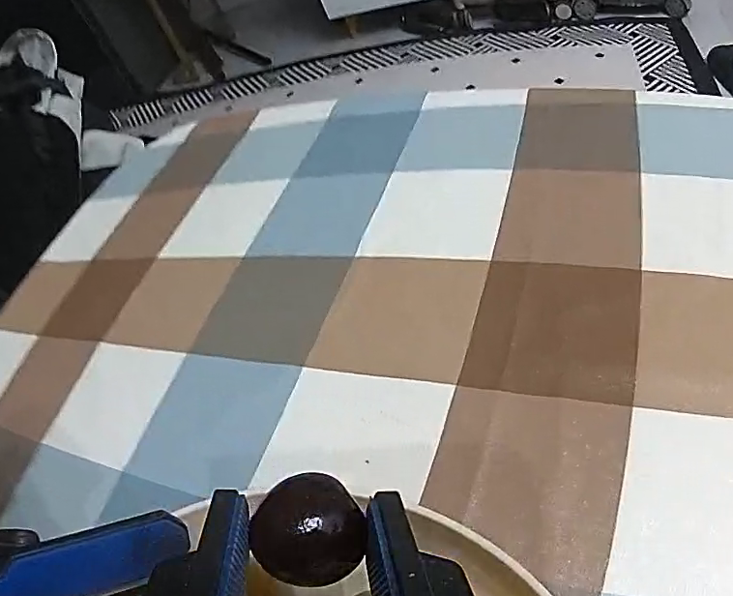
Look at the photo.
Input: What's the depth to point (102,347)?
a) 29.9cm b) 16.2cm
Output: a)
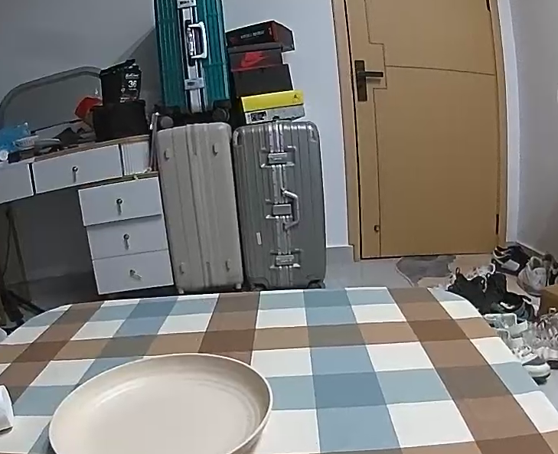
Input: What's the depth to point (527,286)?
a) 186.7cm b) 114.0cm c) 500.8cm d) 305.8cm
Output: a)
